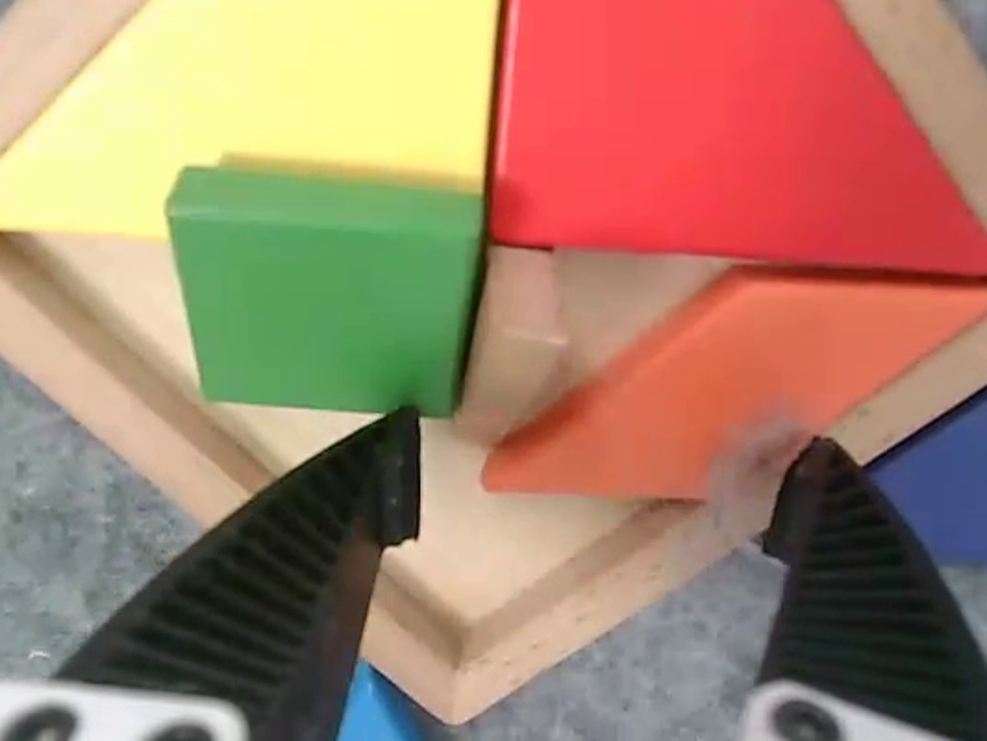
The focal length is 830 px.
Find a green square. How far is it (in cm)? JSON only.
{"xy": [328, 288], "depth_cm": 10.3}
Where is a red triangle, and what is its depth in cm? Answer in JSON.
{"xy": [699, 84], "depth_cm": 10.1}
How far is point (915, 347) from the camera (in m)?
0.115
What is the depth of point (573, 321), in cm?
11.4
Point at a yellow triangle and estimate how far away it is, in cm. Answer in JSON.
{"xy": [310, 65], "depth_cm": 10.1}
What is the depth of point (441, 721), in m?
0.154
